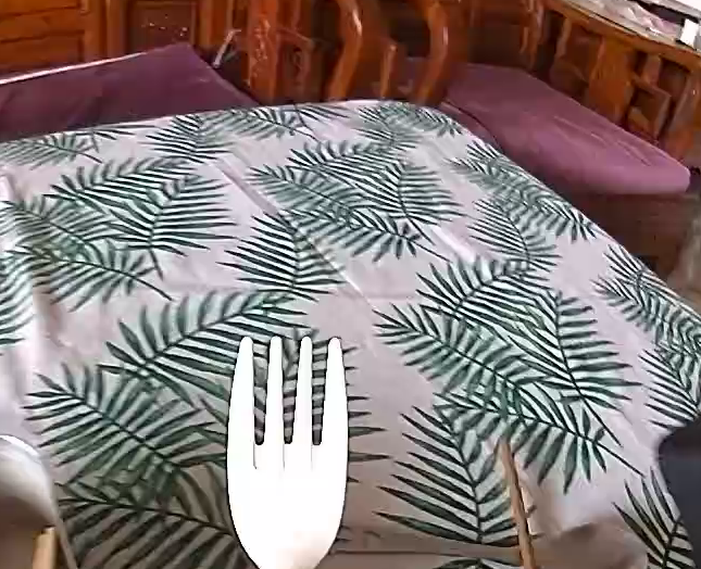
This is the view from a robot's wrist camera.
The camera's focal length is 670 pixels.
the camera and the spot at (325, 409) less than 350 millimetres apart?
[A] Yes [B] No

A

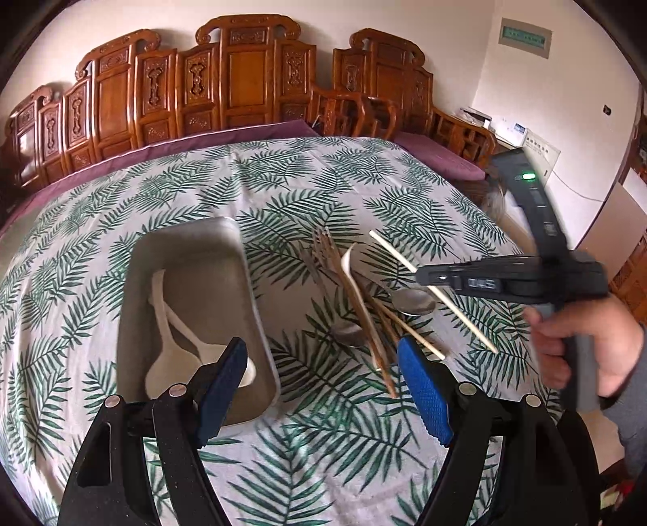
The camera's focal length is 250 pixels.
the camera and the spot at (324, 139) less than 900 millimetres apart?
[A] No [B] Yes

B

